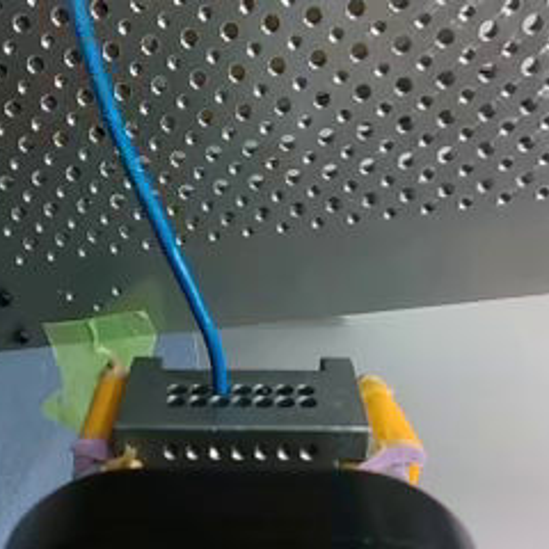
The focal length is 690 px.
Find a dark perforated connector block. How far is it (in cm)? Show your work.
Location: (243, 431)
Endpoints: (117, 414), (364, 414)
Apparent span = 364 - 117 = 247 px
Real span ≈ 4.0 cm
Depth = focal length * real span / apparent span = 690 * 4.0 / 247 = 11.2 cm
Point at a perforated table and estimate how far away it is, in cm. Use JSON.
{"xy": [433, 138], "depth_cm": 35.9}
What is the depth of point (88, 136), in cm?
37.2
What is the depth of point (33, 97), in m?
0.36
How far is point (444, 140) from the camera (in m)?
0.36
